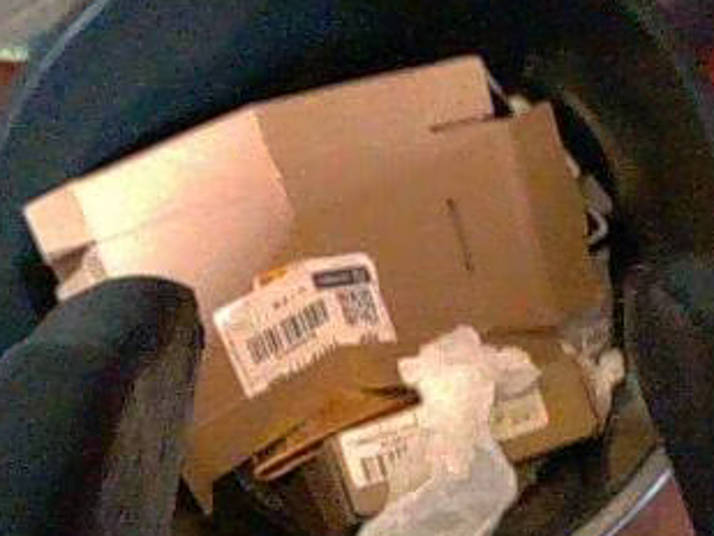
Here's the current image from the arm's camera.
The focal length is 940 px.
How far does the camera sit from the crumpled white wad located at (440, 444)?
It's 40.5 cm away.
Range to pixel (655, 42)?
Depth: 35.6 cm.
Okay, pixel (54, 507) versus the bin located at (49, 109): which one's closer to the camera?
Pixel (54, 507) is in front.
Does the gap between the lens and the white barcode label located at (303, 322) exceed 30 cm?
yes
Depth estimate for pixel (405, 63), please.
Approximately 48.6 cm.
